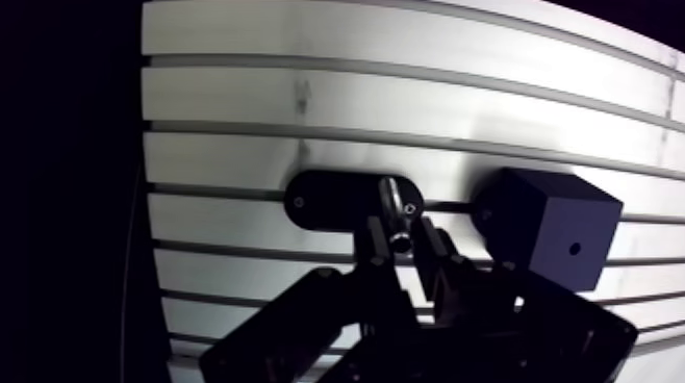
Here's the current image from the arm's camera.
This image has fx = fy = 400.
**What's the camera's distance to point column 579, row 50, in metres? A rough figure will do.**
0.27

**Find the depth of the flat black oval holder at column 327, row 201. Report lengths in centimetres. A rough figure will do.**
29

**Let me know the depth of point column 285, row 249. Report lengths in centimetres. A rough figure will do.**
31

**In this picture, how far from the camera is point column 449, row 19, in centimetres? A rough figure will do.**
26

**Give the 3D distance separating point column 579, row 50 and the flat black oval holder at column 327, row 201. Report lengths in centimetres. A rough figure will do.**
24

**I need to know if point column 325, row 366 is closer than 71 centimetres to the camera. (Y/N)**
Y

